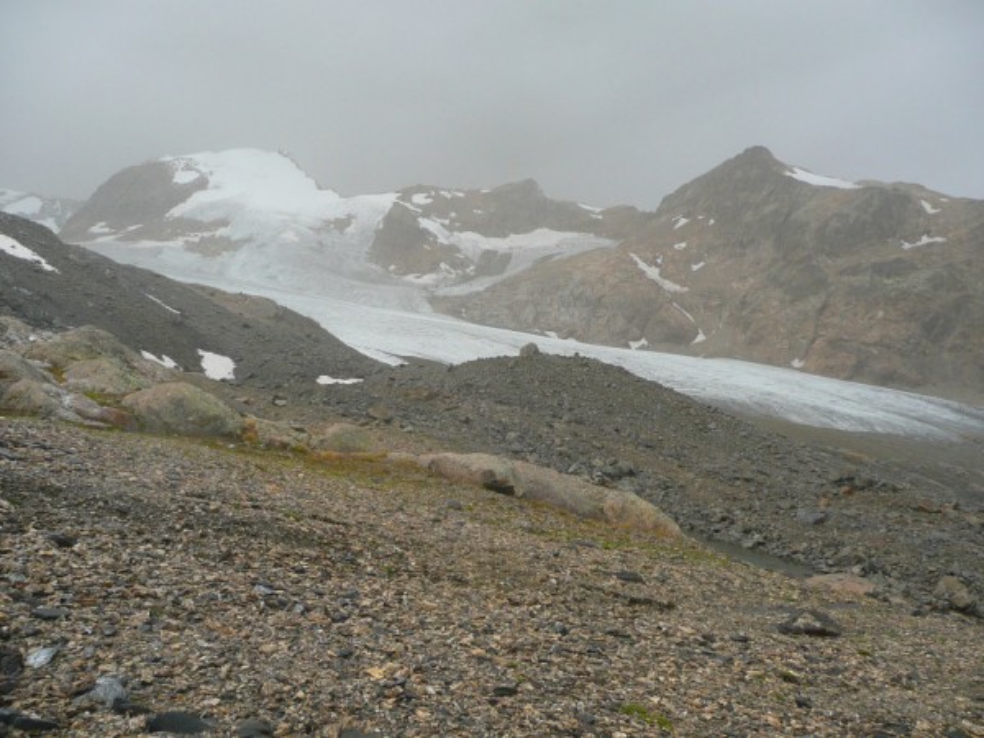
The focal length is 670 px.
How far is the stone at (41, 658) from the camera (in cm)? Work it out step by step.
Opposite edges: (24, 661), (59, 650)
True size ≈ 36.8 cm
Size in pixels = √((59 - 24)² + (661 - 650)²) = 37 px
Distance from the camera = focal length · true size / size in pixels = 670 · 36.8 / 37 = 666.4 cm
